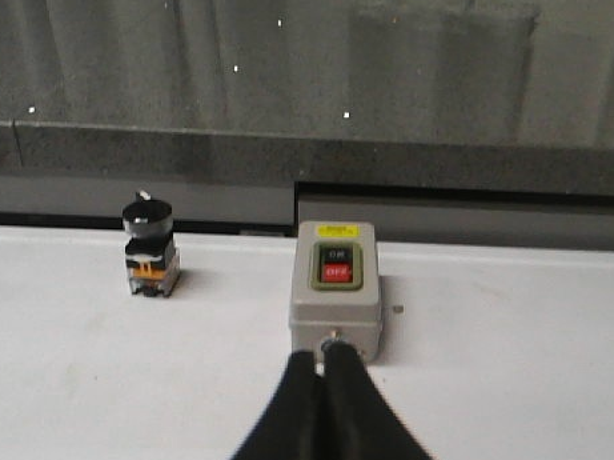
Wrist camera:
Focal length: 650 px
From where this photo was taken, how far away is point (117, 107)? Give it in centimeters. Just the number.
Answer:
56.5
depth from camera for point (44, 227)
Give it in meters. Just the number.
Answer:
0.585
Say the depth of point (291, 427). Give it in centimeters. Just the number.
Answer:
8.5
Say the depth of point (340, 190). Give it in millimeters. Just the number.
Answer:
558
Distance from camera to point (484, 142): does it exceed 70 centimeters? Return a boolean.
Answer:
False
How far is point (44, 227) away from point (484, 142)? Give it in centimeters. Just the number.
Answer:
38.3
